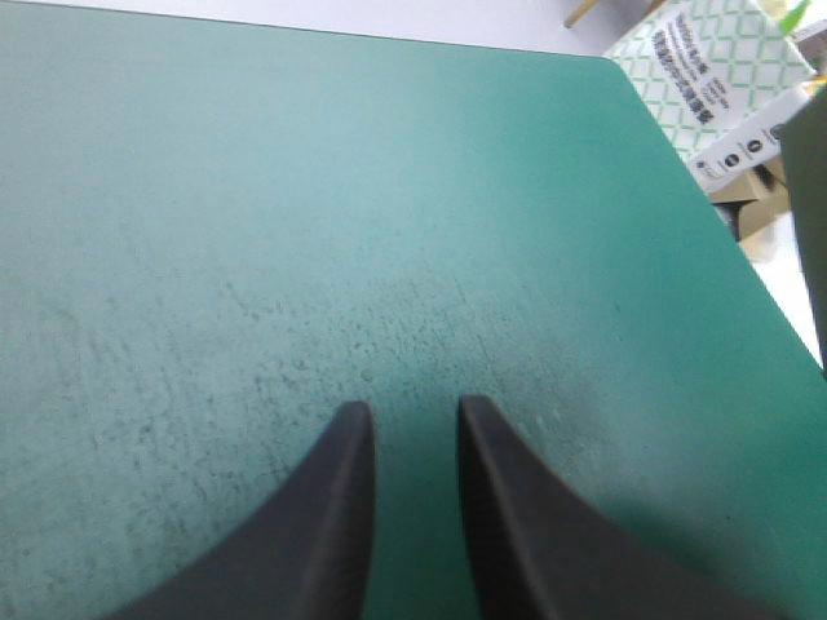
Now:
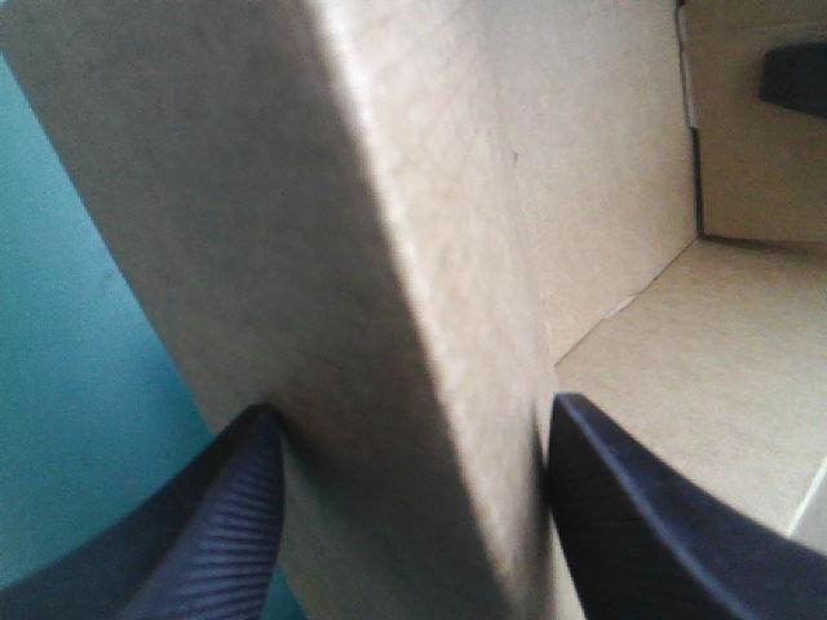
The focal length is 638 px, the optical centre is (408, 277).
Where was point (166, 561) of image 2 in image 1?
on the gripper
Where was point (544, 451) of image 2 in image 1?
on the gripper
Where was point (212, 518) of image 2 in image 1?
on the gripper
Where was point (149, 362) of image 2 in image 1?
out of view
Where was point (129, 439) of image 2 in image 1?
out of view
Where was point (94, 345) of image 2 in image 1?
out of view
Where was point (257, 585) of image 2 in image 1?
on the gripper
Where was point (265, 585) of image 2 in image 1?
on the gripper
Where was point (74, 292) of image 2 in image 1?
out of view
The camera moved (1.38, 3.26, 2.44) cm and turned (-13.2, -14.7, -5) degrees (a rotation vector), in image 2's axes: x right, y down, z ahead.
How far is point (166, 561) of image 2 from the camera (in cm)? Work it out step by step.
Match in image 1: it moves with the camera, so can't triangulate
Depth by eye ~ 7.0 cm
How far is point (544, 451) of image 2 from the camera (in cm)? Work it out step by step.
Match in image 1: it moves with the camera, so can't triangulate
Depth by eye ~ 12.7 cm
